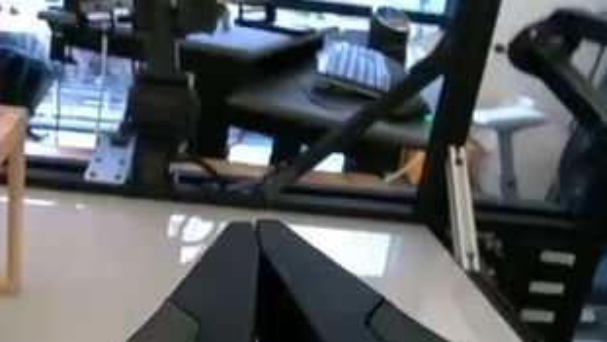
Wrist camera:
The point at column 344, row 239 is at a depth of 77.5 centimetres.
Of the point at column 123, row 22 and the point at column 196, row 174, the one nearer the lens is the point at column 123, row 22.
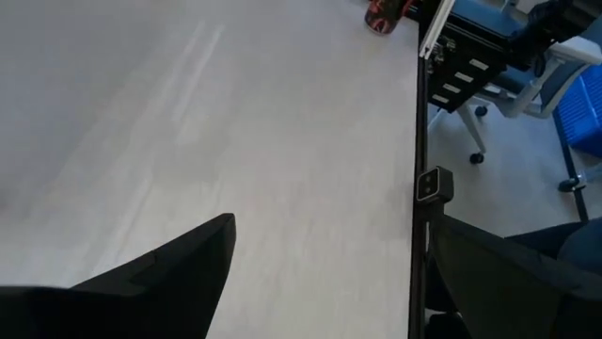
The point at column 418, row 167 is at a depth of 48.6 centimetres.
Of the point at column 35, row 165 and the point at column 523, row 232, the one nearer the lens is the point at column 35, row 165.
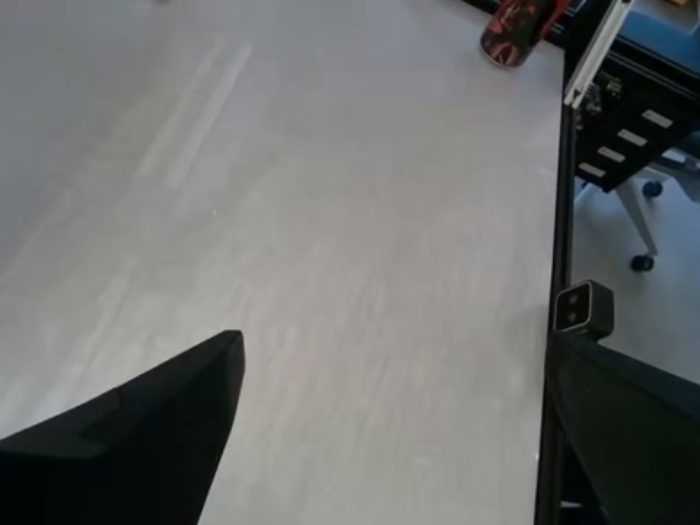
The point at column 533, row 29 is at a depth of 54.8 centimetres.
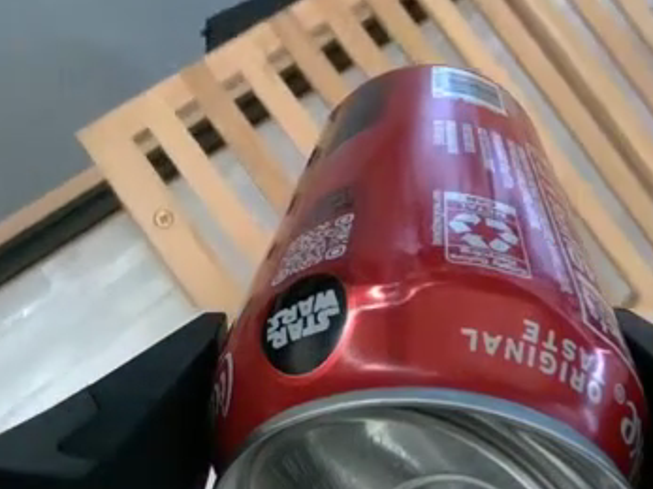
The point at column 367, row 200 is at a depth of 8.7 centimetres.
